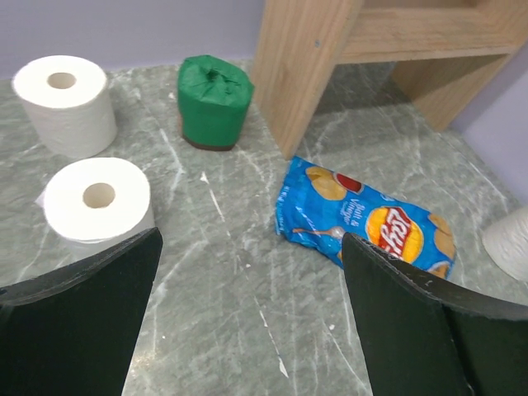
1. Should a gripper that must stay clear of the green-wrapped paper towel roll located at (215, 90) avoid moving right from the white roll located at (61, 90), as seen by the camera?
yes
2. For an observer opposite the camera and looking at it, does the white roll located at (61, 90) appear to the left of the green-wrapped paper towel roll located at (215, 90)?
no
